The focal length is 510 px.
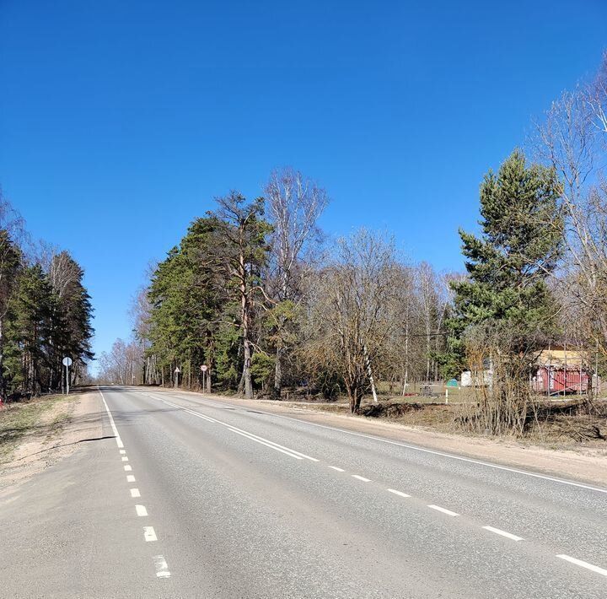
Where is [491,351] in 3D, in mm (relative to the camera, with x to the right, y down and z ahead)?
(6369, 1752, 17266)

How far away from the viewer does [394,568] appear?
4.75 m

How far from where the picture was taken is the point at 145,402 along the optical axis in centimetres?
3253

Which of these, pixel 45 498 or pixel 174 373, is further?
pixel 174 373

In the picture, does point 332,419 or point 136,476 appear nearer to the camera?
point 136,476

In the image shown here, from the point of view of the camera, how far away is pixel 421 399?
39.3 metres

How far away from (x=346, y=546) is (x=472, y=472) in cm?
534

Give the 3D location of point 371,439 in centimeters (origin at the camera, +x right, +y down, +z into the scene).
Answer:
(202, 418, 1521)

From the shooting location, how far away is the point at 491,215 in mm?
29297

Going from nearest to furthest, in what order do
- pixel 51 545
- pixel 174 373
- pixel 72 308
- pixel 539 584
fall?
1. pixel 539 584
2. pixel 51 545
3. pixel 72 308
4. pixel 174 373

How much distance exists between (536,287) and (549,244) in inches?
273

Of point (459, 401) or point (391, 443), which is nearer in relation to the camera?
point (391, 443)

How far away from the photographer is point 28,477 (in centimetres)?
1012

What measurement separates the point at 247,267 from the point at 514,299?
72.1 ft

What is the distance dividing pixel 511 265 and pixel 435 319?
40978mm

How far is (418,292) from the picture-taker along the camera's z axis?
2598 inches

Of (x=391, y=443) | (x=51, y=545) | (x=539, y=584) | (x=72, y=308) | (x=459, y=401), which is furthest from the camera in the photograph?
(x=72, y=308)

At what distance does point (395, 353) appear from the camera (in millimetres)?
27125

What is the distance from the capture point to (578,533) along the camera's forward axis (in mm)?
5832

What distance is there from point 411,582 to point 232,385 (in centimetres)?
5173

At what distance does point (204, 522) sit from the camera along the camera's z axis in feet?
20.8

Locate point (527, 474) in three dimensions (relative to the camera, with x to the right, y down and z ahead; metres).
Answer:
(4.38, 3.42, 9.99)

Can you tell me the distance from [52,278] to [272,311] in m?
30.2
